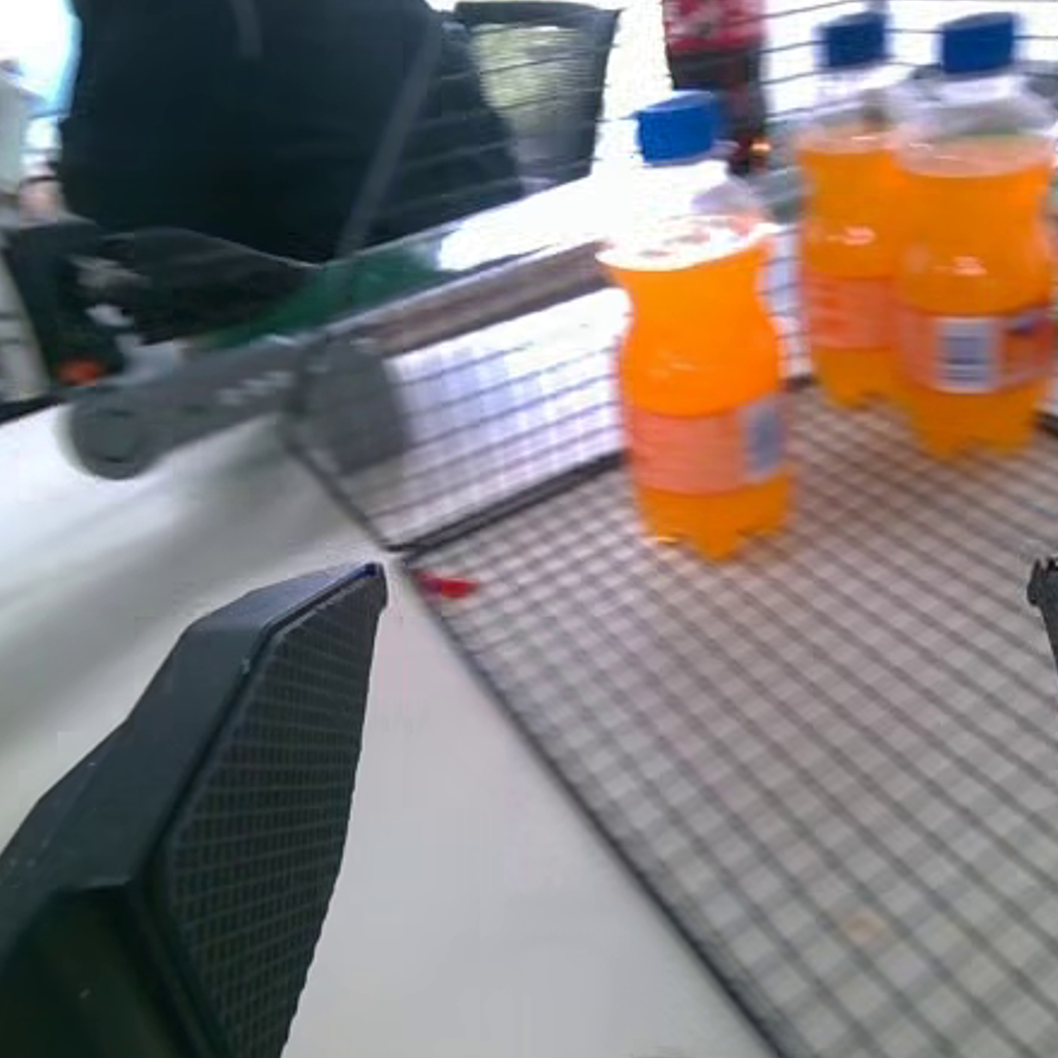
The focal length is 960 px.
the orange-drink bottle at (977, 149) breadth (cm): 5.3
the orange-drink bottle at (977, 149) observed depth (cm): 33.6
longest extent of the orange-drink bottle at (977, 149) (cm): 15.5
